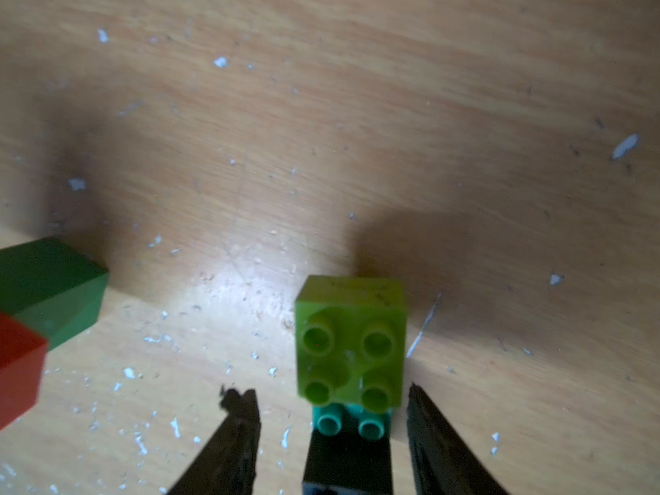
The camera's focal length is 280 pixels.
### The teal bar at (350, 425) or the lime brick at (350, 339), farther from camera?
the teal bar

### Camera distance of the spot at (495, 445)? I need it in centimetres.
13 cm

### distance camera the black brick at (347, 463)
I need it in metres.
0.10 m

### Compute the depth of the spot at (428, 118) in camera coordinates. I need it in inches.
4 in

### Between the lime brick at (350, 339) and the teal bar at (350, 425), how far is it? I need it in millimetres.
50 mm

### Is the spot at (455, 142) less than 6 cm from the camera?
no

